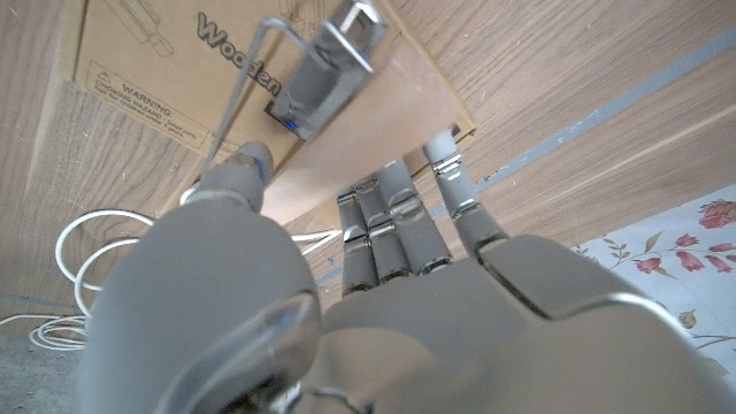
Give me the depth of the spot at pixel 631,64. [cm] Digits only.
22.5
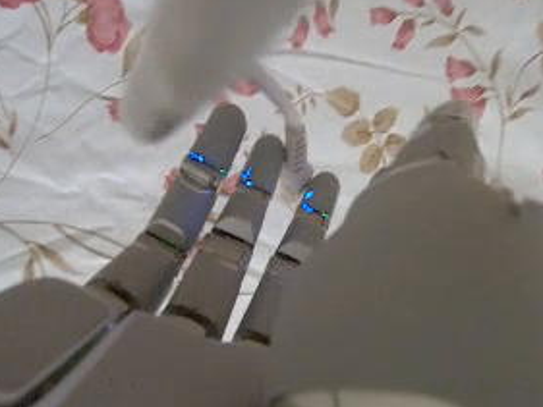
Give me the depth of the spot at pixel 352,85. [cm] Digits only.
29.1
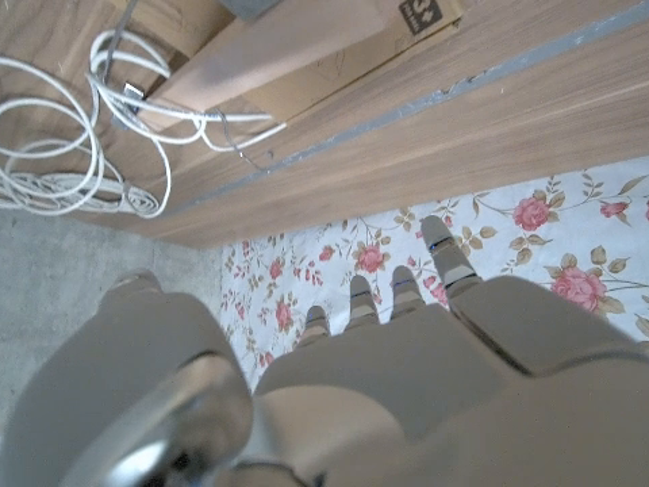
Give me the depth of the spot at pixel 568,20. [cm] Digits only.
24.8
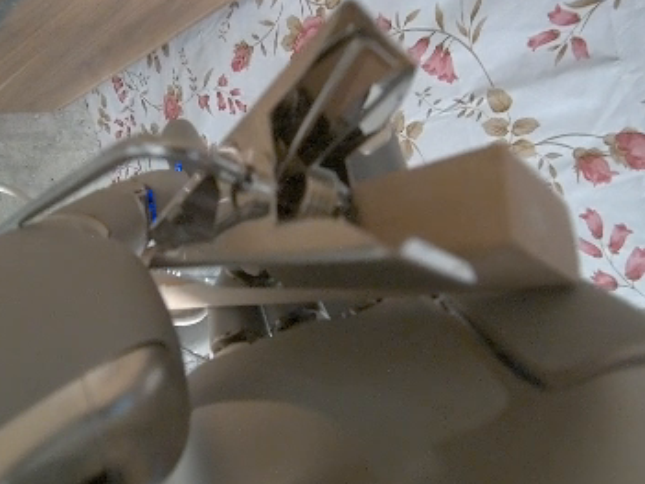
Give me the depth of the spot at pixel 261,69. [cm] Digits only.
56.4
